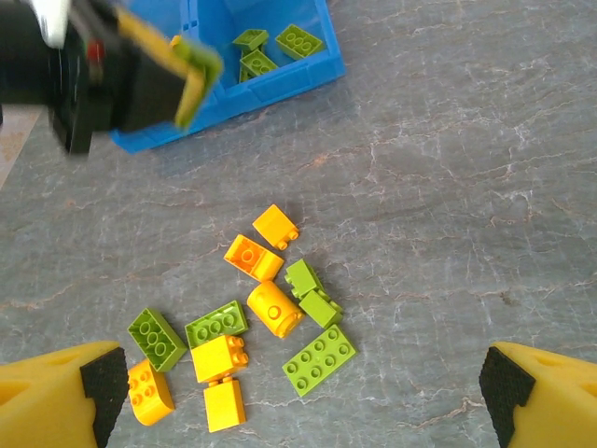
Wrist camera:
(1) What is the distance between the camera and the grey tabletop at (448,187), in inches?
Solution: Somewhere near 14.4 inches.
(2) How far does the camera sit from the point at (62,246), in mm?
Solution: The depth is 503 millimeters.
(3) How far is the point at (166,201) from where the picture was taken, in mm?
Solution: Looks like 475 millimeters.
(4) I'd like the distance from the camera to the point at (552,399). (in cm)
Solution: About 6.8 centimeters from the camera.
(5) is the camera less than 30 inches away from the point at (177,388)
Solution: yes
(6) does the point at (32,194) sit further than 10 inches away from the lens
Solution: yes
